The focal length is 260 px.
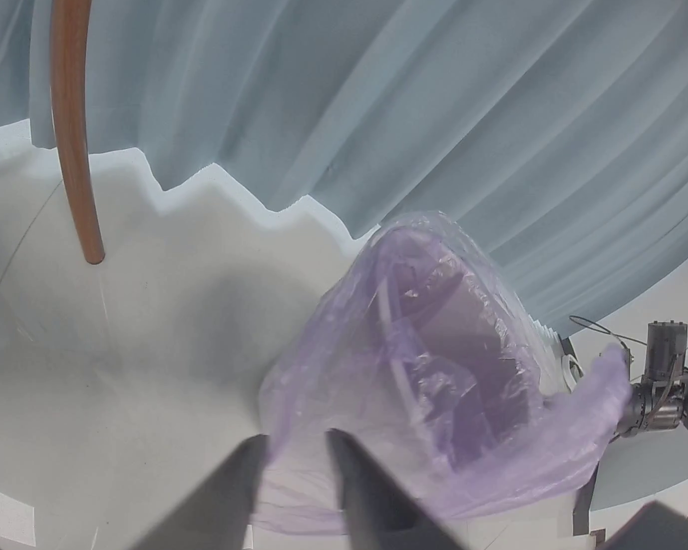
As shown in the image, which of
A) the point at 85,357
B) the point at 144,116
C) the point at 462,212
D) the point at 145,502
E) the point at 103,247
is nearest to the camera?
the point at 145,502

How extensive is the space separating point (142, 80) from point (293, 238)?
38.5 centimetres

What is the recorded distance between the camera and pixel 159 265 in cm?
29.5

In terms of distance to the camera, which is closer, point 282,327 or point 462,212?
point 282,327

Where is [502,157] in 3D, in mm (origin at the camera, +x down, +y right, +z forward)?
(-237, 325, 475)

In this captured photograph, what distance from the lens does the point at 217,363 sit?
279mm

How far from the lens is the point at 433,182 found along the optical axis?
1.832 feet

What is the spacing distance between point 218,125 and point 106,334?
0.36 m

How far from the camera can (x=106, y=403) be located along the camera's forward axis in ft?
0.57

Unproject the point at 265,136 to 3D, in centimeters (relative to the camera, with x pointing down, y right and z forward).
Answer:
(-23.4, -12.1, 39.3)

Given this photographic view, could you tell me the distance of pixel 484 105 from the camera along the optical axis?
1.171ft

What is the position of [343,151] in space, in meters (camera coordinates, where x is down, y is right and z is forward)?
(-0.244, 0.005, 0.496)

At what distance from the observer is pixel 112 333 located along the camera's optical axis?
214 millimetres

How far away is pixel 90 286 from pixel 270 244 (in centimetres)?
29.5

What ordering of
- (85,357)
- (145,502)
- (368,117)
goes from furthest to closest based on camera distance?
(368,117), (85,357), (145,502)

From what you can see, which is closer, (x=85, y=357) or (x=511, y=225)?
(x=85, y=357)

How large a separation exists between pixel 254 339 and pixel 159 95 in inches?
15.63

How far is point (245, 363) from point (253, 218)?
10.84 inches

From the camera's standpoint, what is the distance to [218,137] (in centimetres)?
40.3

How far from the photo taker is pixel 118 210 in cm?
29.3

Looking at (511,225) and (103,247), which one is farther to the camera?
(511,225)

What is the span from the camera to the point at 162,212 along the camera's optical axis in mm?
342

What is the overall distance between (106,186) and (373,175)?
0.48 meters
